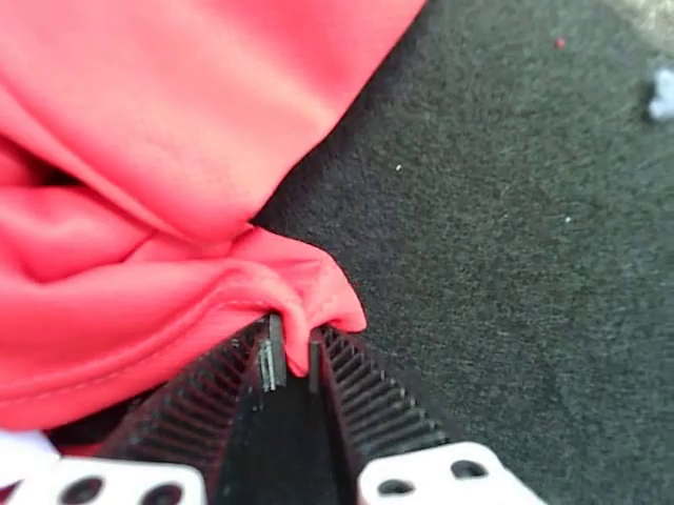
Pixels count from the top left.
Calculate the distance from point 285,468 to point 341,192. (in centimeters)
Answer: I get 8.7 cm.
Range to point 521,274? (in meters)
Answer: The camera is 0.131 m from point 521,274.
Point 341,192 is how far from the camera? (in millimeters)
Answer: About 138 mm from the camera.
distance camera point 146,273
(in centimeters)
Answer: Looks like 11.8 cm.
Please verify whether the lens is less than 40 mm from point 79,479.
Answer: no
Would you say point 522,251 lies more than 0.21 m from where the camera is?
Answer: no
